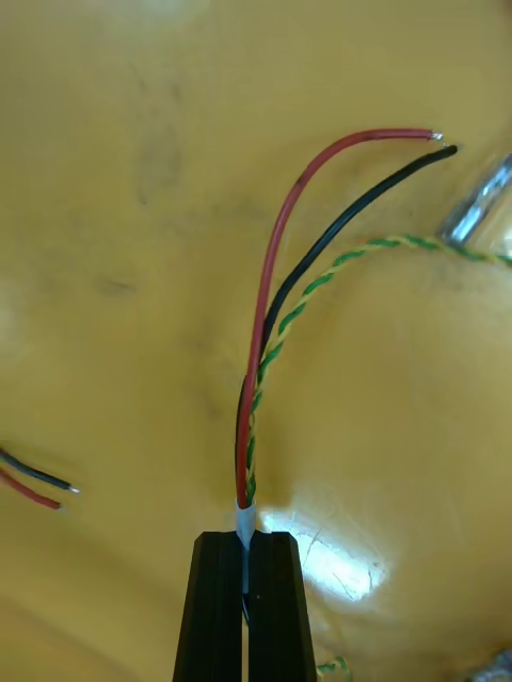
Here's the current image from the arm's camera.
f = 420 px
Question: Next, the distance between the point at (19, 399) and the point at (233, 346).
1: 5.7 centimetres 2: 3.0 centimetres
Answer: 1

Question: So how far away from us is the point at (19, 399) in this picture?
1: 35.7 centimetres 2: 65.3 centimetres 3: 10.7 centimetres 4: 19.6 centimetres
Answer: 3

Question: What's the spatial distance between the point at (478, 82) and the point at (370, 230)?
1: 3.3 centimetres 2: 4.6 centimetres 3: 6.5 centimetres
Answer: 1

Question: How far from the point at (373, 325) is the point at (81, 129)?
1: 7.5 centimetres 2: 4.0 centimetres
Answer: 1

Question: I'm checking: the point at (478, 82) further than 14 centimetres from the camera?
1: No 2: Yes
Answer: 1

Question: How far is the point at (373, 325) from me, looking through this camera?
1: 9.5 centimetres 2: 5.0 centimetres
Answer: 1

